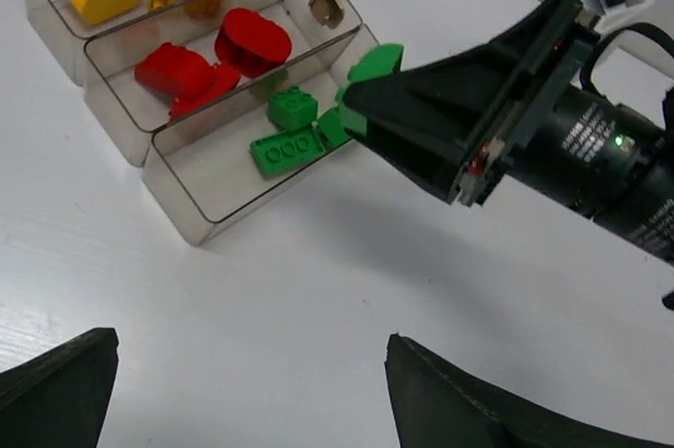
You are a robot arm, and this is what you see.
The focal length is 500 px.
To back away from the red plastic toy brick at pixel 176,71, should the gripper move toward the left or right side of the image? right
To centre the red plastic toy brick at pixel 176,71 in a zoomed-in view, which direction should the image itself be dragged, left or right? right
